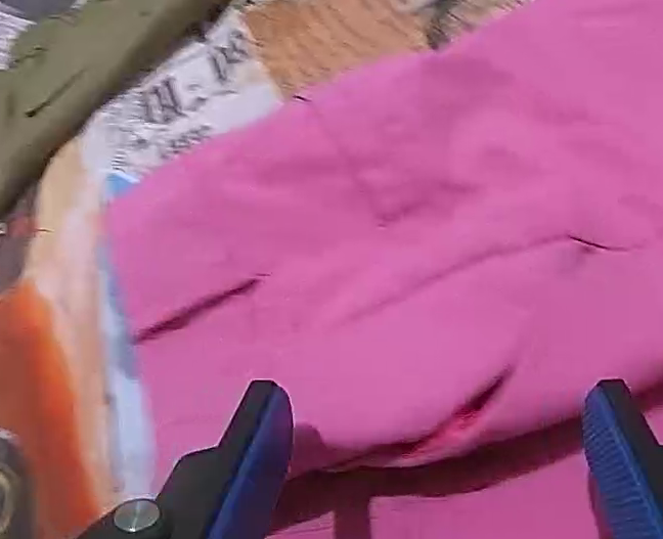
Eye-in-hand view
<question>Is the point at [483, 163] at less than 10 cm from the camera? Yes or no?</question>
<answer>No.</answer>
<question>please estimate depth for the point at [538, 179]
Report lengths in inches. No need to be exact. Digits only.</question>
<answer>9</answer>
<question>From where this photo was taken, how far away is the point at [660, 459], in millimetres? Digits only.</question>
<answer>85</answer>
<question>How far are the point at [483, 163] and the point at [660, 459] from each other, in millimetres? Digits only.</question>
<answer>157</answer>
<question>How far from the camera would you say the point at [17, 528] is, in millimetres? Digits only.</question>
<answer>264</answer>
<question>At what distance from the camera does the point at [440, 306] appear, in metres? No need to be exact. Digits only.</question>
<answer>0.16</answer>
